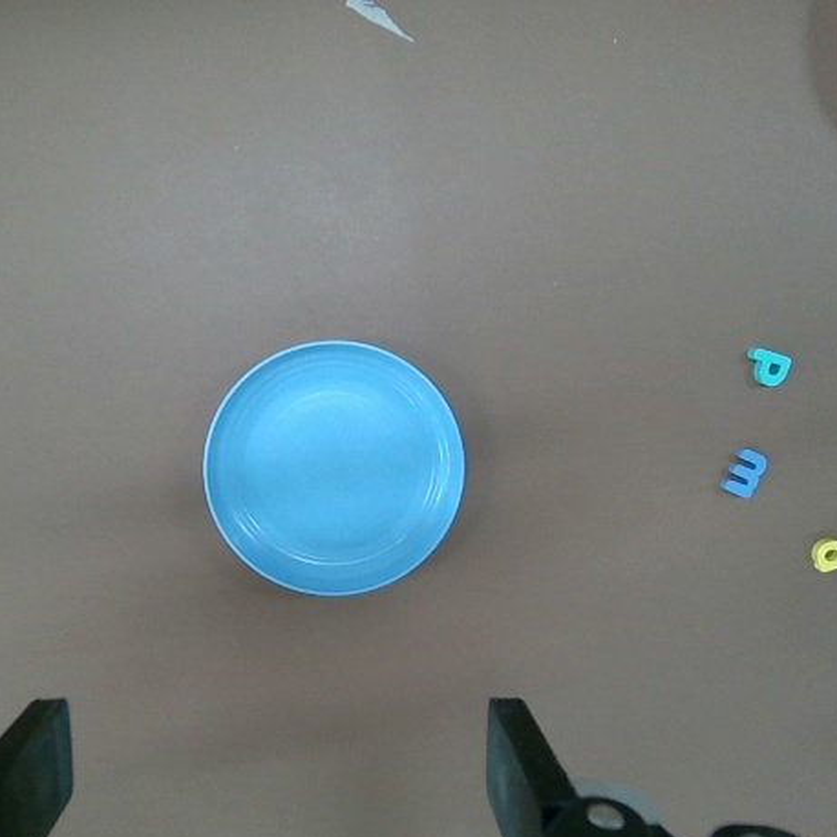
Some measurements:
To reach the blue plate @ column 333, row 466, the hand has to go right.
